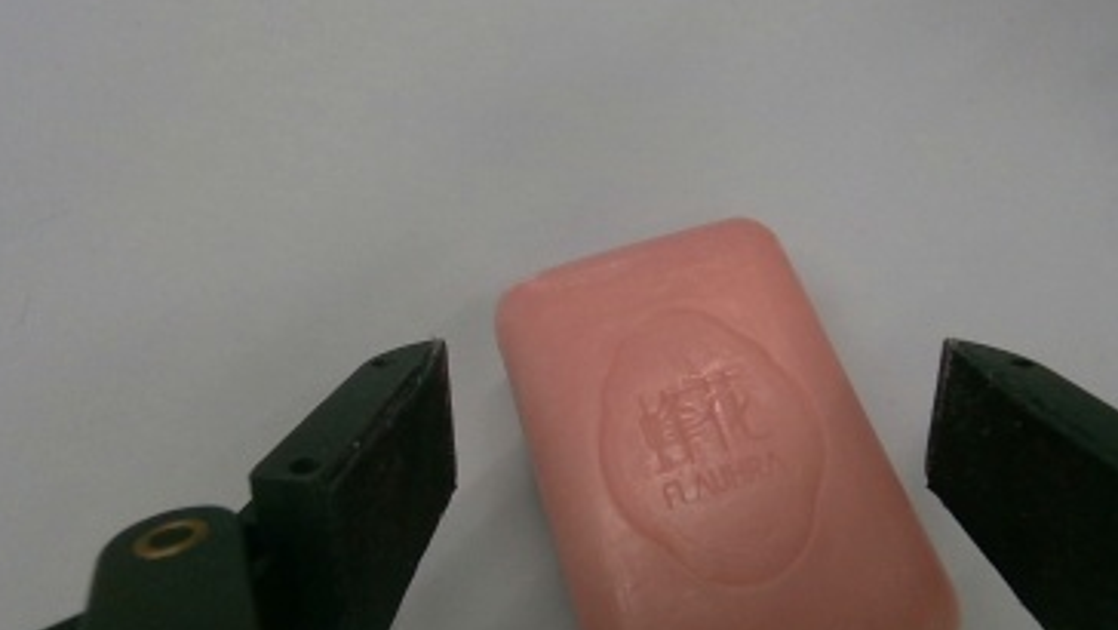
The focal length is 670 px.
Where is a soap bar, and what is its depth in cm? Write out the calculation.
Position in the image: (729, 465)
Edges: (554, 524), (873, 433)
Size in the image = √((873 - 554)² + (524 - 433)²) = 332 px
Real size ≈ 5.0 cm
Distance from the camera = focal length · real size / size in the image = 670 · 5.0 / 332 = 10.1 cm
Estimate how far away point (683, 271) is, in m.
0.113
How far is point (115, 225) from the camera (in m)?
0.153
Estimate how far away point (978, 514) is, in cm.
8.7
